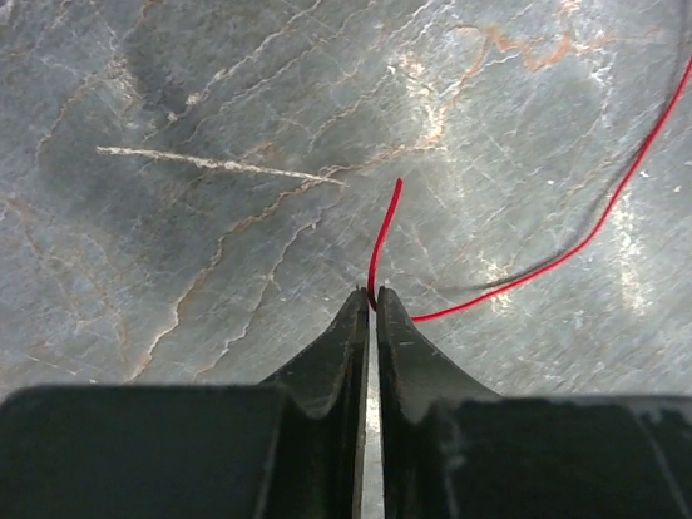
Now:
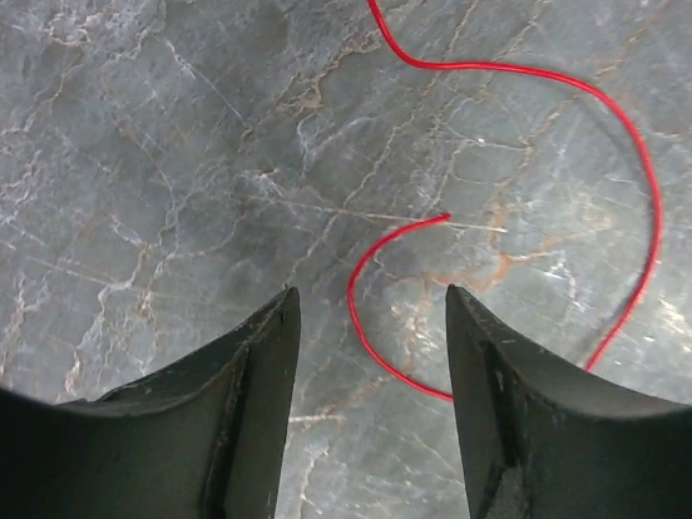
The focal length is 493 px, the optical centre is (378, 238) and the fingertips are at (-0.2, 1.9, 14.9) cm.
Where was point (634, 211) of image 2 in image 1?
[682, 34]
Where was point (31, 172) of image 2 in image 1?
out of view
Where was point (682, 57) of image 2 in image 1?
out of view
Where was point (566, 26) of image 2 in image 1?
out of view
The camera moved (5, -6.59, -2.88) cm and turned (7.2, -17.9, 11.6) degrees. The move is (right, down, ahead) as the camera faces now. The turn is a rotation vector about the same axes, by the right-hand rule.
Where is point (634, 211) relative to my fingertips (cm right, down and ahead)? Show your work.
Match in image 1: (682, 34)
Lens distortion: small
Without the rotation = (682, 34) rotated by (-7.2, 17.9, -11.6) degrees = (865, -27)
Disparity in y = -27 - 211 = -238 px
Pixels from centre = -27 - 238 = -265 px
Depth = (focal length * move down - pixels from centre * move ahead) / disparity = (493 * (-6.59) - (-265) * (-2.88)) / (-238) = (-3248.87 - 763.2) / (-238) = -4012.07 / (-238) = 16.9 cm
Right of the camera = (x - centre x) * depth / focal length = (634 - 378) * 16.9 / 493 = 8.8 cm
Down from the camera = (y - centre y) * depth / focal length = (211 - 238) * 16.9 / 493 = -0.9 cm
From the fingertips = (right, down, depth) - fingertips = (8.8, -0.9, 16.9) - (-0.2, 1.9, 14.9) = (9.0, -2.8, 2.0) cm
If I closed now, would that point be between the fingertips? no
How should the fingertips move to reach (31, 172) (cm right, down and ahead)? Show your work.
Match in image 1: out of view, so can't triangulate
Depth ≈ 14.4 cm
Right of the camera ≈ -10.3 cm
Down from the camera ≈ -1.9 cm
From the fingertips = (right, down, depth) - fingertips = (-10.3, -1.9, 14.4) - (-0.2, 1.9, 14.9) = (-10.1, -3.8, -0.5) cm
If I closed now, would that point be between the fingertips? no
